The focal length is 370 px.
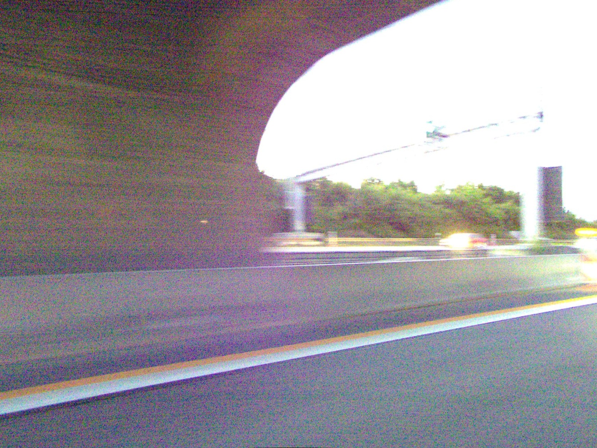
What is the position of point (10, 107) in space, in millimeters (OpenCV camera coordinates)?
(-4727, -1838, 5992)

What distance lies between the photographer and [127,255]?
6868 mm

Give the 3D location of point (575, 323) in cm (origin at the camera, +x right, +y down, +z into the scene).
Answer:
(456, 157, 608)

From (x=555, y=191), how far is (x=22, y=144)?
779 inches

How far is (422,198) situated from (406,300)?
43588 mm

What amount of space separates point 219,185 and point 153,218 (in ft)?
5.00

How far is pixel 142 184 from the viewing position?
23.4 feet

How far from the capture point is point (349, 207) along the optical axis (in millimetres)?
41350

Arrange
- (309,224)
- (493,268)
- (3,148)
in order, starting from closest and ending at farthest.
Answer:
(3,148), (493,268), (309,224)

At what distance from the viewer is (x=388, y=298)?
256 inches

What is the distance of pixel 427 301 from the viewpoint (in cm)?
699

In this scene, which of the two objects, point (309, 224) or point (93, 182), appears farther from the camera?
point (309, 224)

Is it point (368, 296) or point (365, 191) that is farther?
point (365, 191)

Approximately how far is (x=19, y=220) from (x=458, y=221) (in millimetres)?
49564

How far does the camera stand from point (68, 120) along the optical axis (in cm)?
638

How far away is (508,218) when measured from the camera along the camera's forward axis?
56.6 m

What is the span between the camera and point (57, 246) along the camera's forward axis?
632 centimetres

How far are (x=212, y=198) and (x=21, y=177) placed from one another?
3309mm

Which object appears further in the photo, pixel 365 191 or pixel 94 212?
pixel 365 191

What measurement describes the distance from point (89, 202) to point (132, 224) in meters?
0.80

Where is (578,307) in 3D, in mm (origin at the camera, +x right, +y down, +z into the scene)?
(5533, 1582, 7327)

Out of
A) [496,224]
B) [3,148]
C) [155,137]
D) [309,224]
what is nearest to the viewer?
[3,148]

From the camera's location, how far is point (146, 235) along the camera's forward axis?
23.3 feet
